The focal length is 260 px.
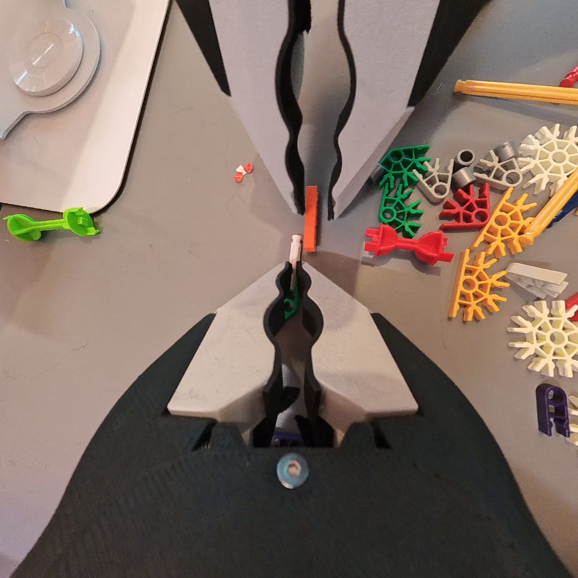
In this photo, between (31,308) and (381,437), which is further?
(31,308)

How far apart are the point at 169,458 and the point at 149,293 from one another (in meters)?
0.142

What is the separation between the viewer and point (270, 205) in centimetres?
16.6

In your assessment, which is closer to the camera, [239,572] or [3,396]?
[239,572]

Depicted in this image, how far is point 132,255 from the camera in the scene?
18.0 centimetres

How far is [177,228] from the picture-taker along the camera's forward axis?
0.579 feet

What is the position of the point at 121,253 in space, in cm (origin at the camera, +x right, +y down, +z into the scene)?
(-11.6, -2.4, 18.2)

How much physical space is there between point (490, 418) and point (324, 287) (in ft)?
0.374

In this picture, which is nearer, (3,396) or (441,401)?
(441,401)

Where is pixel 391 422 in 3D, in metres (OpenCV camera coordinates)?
(0.024, 0.032, 0.060)

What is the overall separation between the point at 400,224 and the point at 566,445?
137 millimetres

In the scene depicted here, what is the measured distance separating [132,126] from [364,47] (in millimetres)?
180

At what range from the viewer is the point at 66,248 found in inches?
7.51

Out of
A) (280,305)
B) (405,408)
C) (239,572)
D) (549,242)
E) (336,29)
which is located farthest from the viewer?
(336,29)

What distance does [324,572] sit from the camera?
37 millimetres

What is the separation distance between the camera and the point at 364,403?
6.4 cm

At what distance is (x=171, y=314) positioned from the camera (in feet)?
0.558

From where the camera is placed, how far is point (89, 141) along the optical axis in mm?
193

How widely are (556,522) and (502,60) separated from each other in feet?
0.815

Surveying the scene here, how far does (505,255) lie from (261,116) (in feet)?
0.447

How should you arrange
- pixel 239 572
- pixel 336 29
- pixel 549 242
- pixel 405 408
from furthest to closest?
1. pixel 336 29
2. pixel 549 242
3. pixel 405 408
4. pixel 239 572

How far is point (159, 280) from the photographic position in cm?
17.4

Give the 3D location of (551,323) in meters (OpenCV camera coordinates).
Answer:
(0.135, 0.018, 0.128)
